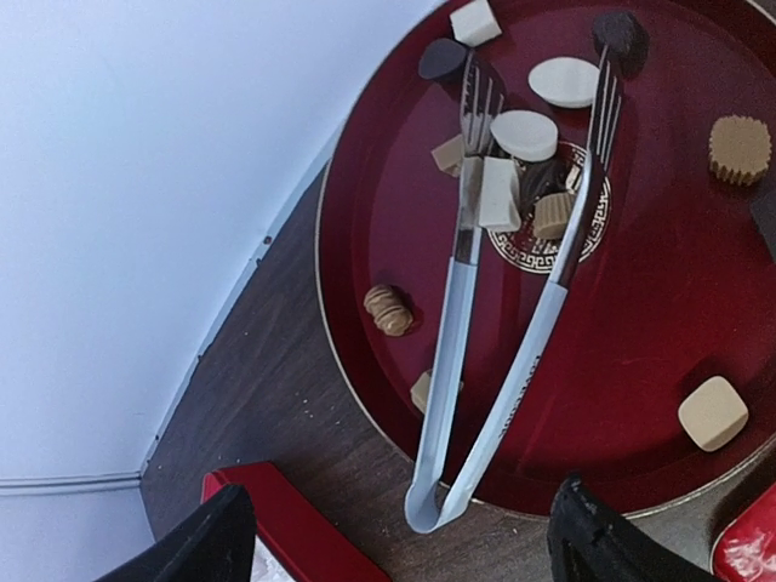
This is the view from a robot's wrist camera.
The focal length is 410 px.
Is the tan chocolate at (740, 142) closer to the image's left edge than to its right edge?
no
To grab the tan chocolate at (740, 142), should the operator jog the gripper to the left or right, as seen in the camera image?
right
